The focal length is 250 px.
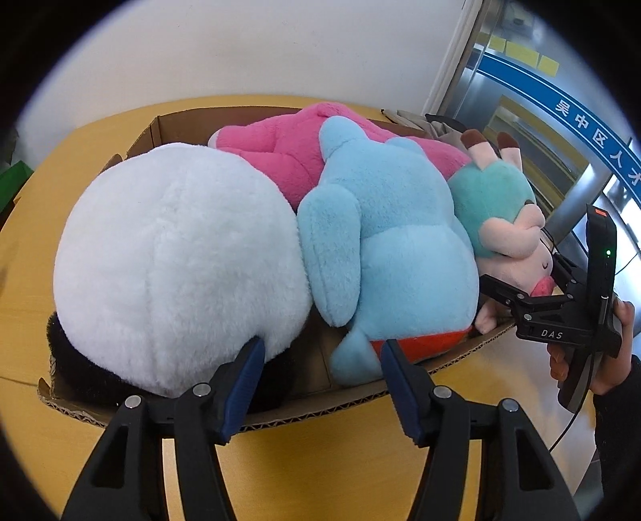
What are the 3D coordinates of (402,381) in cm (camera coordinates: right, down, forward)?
(3.1, 4.1, 8.4)

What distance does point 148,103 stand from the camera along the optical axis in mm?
445

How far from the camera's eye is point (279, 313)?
0.409 feet

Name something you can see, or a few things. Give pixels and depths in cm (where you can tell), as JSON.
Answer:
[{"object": "white round plush", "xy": [176, 264], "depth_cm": 8.6}, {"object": "brown cardboard box", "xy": [304, 412]}]

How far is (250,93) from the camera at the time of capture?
558 mm

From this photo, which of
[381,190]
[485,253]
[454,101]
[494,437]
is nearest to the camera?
[494,437]

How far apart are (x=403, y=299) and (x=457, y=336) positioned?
1.77 inches

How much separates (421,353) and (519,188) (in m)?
0.17

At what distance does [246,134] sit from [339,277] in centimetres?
18.2

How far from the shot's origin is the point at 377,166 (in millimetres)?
136

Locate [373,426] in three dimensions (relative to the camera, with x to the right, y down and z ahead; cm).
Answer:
(4.0, 11.8, 16.2)

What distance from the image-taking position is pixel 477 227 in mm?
189

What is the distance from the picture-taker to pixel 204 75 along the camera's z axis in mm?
459

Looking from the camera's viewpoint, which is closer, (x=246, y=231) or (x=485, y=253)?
(x=246, y=231)

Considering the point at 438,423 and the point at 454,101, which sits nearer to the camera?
the point at 438,423

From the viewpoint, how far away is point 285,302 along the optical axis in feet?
0.41

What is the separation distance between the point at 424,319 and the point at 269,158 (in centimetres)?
17.2

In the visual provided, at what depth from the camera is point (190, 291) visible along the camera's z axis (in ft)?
0.29
